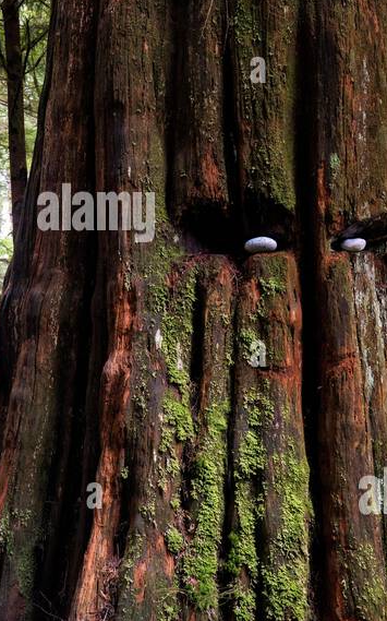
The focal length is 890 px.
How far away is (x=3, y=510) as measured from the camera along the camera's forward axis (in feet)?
13.0

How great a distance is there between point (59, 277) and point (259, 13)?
1.45 meters

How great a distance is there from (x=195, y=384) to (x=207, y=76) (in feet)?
4.16

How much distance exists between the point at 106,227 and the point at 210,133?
0.59m

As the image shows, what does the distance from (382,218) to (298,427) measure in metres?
0.92

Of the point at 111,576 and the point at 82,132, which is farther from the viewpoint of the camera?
the point at 82,132

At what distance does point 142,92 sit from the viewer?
3.75m

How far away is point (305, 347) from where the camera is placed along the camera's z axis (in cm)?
370

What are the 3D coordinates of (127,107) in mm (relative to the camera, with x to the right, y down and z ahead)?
(-283, -863, 3736)

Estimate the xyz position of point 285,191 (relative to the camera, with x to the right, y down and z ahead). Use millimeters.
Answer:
(364, -484, 3643)

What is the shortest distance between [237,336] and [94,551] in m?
1.01

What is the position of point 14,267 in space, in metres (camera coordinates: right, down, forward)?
(-0.94, -0.22, 4.60)

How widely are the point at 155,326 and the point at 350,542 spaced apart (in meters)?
1.10

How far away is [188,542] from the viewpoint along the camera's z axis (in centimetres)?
342

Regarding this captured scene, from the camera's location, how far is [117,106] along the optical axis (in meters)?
3.76

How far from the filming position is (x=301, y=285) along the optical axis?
3678mm

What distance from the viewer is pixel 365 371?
361 centimetres

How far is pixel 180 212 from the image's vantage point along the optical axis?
3726mm

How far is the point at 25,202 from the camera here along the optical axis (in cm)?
452
